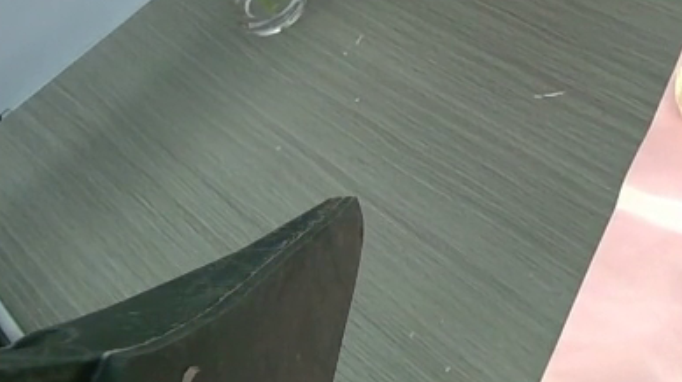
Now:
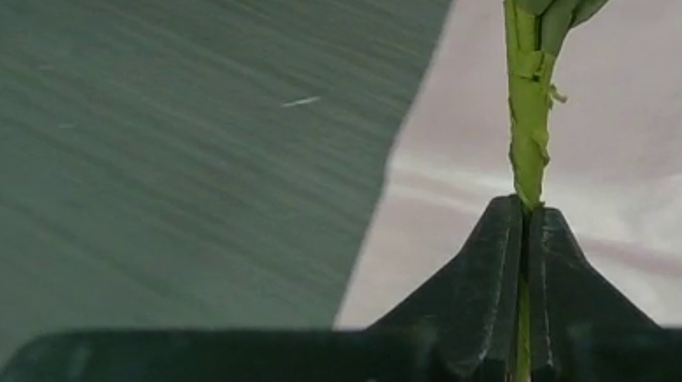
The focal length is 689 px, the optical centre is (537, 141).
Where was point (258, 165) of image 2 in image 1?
[510, 143]
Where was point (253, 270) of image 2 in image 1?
[500, 230]
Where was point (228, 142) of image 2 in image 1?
[485, 123]
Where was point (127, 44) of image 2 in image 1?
[408, 38]
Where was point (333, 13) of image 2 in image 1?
[581, 23]
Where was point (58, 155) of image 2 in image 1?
[349, 121]
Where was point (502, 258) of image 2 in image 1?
on the gripper
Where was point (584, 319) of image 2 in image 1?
on the gripper
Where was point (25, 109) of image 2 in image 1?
[327, 83]
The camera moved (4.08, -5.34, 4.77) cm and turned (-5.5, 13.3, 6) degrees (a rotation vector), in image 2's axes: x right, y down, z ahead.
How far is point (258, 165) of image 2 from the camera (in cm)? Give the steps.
Same point in image 1: (510, 143)
Lens distortion: small
Corrected for the turn = (510, 143) rotated by (5.5, -13.3, -6) degrees = (342, 87)
Disparity in x = 342 - 258 = 84 px
Pixels from centre = 342 - 537 = -195 px
Depth = (focal length * move right - pixels from centre * move ahead) / disparity = (689 * 4.08 - (-195) * 4.77) / 84 = (2811.12 - (-930.15)) / 84 = 3741.27 / 84 = 44.5 cm
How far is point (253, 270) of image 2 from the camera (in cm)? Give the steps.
Same point in image 1: (500, 230)
Lens distortion: small
Corrected for the turn = (500, 230) rotated by (5.5, -13.3, -6) degrees = (342, 177)
Disparity in y = 177 - 270 = -93 px
Pixels from centre = 177 - 141 = 36 px
Depth = (focal length * move down - pixels from centre * move ahead) / disparity = (689 * (-5.34) - 36 * 4.77) / (-93) = (-3679.26 - 171.72) / (-93) = -3850.98 / (-93) = 41.4 cm
